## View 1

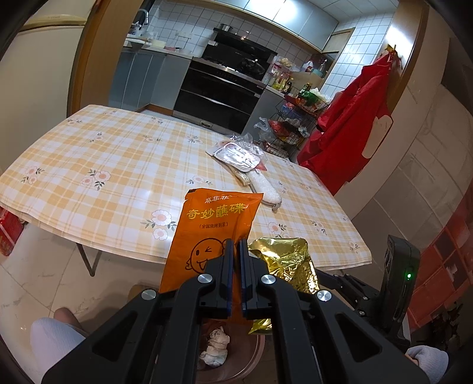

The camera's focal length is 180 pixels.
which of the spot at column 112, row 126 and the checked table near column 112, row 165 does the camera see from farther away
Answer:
spot at column 112, row 126
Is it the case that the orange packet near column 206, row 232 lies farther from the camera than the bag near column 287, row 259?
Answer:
No.
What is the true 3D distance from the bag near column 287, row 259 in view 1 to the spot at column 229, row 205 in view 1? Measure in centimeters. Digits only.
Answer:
11.2
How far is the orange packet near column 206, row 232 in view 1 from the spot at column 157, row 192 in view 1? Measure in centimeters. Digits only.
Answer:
27.0
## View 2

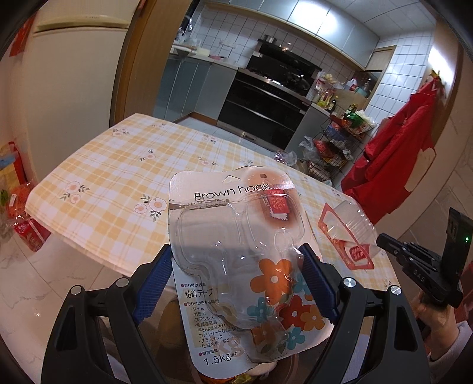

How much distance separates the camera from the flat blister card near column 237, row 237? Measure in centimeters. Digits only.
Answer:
11.6
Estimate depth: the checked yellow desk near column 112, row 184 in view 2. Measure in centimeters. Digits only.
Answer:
33.8
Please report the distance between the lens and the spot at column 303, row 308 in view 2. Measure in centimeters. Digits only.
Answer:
9.4
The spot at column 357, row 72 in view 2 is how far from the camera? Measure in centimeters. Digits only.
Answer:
161.2
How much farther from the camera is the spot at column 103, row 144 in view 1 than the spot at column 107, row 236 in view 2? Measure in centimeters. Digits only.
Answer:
13.1
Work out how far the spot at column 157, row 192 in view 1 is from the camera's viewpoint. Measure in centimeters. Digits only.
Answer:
35.9
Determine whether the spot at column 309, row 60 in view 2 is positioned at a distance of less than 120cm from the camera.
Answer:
No.
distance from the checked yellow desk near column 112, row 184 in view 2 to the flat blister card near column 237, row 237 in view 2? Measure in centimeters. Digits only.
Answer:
35.7
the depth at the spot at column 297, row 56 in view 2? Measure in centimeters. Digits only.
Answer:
173.7
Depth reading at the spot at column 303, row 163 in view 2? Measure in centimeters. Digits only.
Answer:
168.3
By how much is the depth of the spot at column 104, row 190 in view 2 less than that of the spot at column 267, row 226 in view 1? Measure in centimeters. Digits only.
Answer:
11.9
